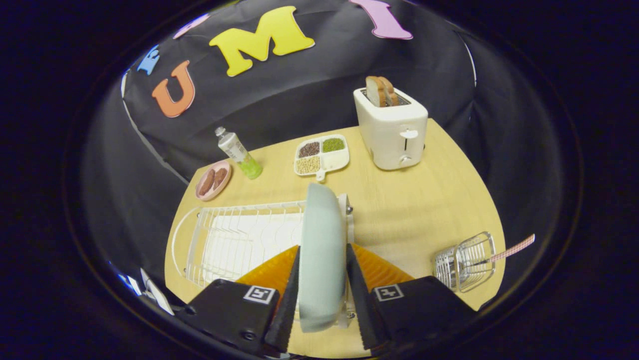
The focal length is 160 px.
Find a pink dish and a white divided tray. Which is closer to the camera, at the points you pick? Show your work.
Pink dish: at (213, 181), depth ≈ 56.8 cm
White divided tray: at (322, 155), depth ≈ 49.5 cm
Compare the depths: 49.5 < 56.8
Answer: white divided tray
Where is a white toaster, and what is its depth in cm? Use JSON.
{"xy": [392, 130], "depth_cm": 28.8}
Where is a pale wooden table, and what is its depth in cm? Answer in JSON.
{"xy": [414, 210], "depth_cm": 31.2}
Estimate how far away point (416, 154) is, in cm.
34.2
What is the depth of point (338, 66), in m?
0.42
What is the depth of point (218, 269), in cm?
29.3
